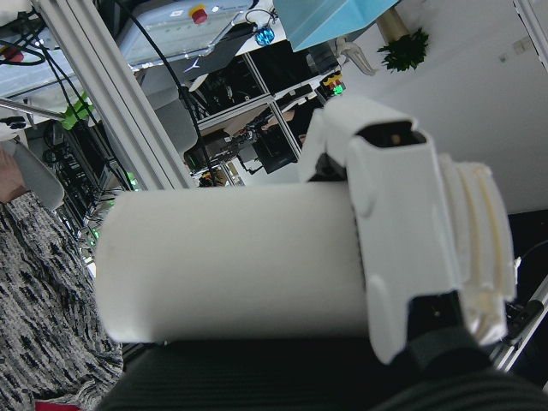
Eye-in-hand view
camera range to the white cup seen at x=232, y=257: 11.8 centimeters.
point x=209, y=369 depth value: 11.2 centimeters.
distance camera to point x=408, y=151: 9.1 centimeters.
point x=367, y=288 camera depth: 10.0 centimeters.
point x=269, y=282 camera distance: 11.5 centimeters.
